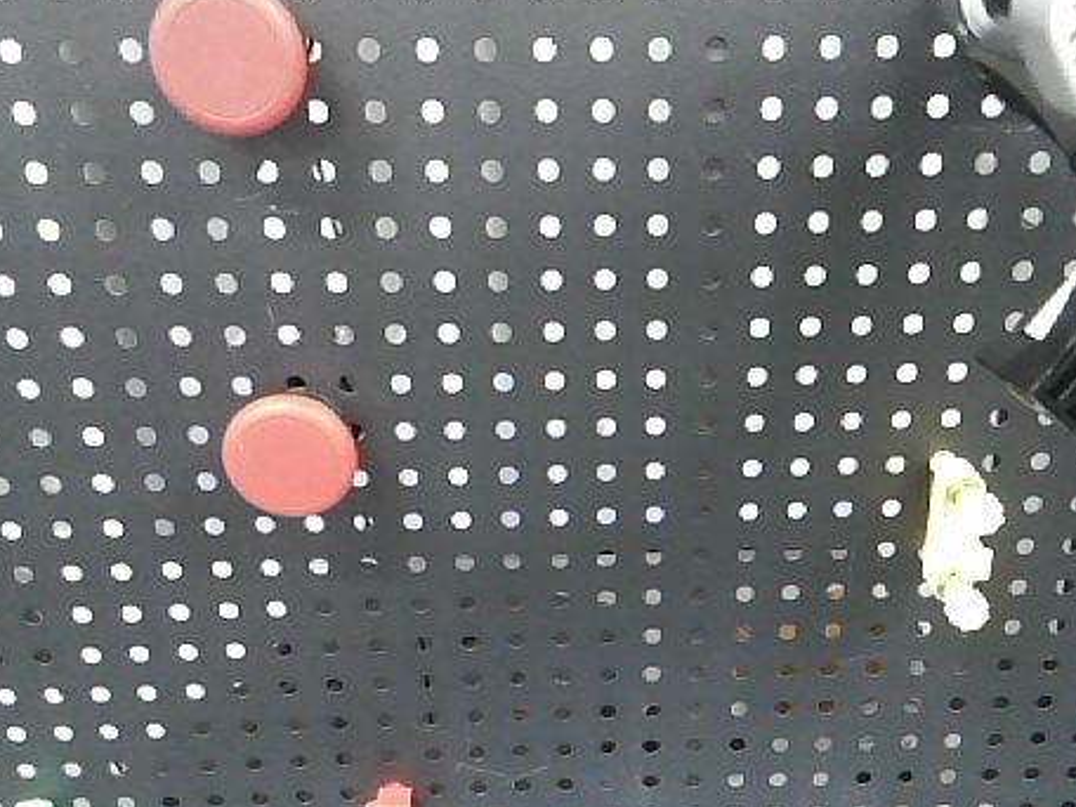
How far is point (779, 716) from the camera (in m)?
0.419
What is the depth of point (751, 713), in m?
0.418
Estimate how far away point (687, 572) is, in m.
0.394
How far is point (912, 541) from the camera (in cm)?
38.9
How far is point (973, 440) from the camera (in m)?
0.376
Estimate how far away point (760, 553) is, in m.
0.391
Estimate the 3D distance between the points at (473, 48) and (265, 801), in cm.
26.9
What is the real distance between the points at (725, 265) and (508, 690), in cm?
16.5
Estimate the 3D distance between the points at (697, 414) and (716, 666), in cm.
9.4
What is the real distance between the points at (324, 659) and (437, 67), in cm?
19.5
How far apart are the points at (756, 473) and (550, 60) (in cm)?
14.0
